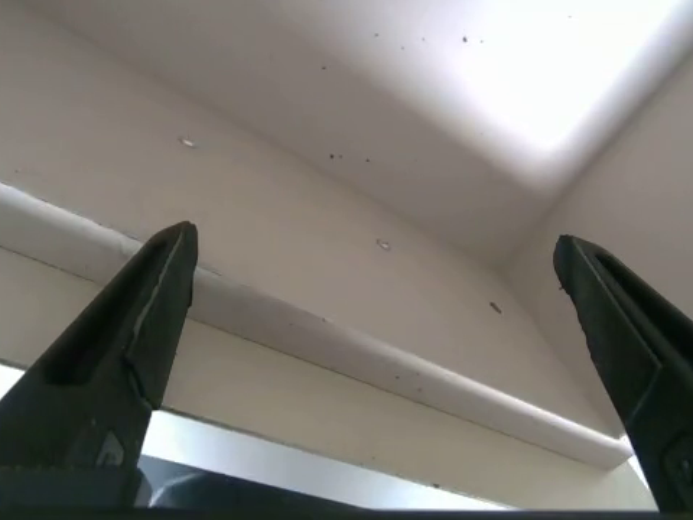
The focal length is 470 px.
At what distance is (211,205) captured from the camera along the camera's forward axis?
0.508 feet

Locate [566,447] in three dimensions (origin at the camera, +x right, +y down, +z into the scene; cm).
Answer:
(8.6, 7.3, 18.3)

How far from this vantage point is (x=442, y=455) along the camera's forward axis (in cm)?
14.6

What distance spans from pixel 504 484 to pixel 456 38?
191 mm

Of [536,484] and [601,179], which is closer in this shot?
[536,484]

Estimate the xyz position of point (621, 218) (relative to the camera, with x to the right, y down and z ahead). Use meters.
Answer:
(0.138, -0.021, 0.237)

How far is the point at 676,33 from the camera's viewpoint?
0.743ft

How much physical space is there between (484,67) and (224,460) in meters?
0.208

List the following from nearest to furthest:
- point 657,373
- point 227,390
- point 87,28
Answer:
point 657,373 → point 227,390 → point 87,28

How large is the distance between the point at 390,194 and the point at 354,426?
0.511 feet

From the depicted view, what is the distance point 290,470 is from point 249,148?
0.144 m

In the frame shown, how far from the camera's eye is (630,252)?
22.6cm

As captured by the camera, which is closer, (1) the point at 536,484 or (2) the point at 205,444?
(2) the point at 205,444

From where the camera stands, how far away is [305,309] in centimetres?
13.8

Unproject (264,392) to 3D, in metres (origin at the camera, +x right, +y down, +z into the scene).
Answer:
(-0.022, 0.035, 0.127)

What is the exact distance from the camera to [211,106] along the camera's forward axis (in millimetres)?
227

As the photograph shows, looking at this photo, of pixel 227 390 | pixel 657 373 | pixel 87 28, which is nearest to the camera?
pixel 657 373

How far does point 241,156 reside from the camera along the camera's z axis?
20.2cm

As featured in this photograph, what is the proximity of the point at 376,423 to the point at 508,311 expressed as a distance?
5.02 inches

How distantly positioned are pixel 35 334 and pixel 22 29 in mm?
138

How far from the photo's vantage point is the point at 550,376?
204mm

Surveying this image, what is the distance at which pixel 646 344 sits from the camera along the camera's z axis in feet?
0.300
